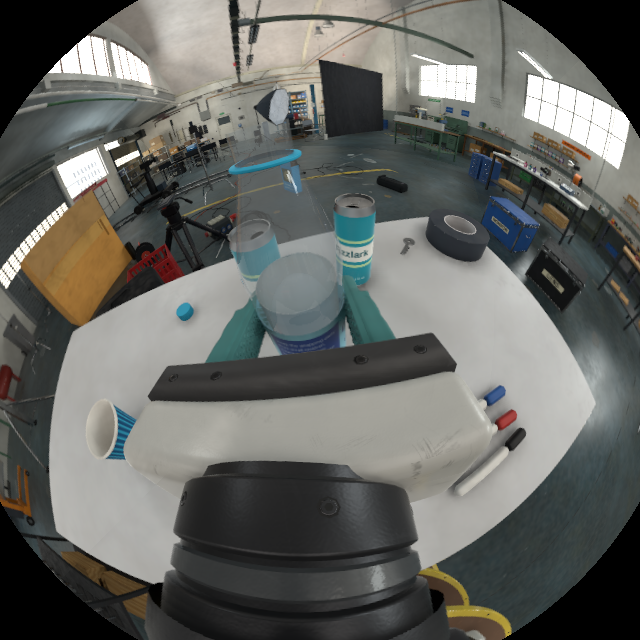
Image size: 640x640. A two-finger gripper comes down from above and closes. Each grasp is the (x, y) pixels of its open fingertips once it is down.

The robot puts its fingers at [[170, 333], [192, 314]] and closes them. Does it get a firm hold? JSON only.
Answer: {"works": false, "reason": "finger_hits_object"}

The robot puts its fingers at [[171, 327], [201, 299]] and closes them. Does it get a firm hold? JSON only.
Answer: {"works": true}

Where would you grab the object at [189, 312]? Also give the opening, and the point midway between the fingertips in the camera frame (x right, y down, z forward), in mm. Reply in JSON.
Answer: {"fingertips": [[175, 323], [196, 303]], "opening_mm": 56, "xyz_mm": [-252, -12, 367]}

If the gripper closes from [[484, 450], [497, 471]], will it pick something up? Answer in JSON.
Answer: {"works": true}

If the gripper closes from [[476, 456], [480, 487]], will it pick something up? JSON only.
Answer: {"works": true}

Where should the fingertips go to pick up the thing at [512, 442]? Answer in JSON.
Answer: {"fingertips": [[485, 450], [496, 471]]}

